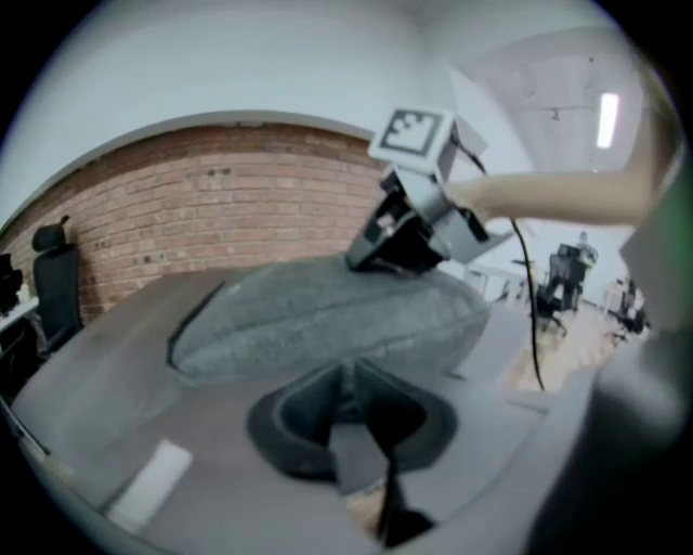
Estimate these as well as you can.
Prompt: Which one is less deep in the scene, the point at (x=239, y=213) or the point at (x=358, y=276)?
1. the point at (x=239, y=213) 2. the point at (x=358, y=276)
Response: 2

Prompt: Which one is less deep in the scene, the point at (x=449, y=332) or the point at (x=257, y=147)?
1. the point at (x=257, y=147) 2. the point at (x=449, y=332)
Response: 2

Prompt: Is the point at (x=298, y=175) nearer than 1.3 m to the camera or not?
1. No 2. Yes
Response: 2

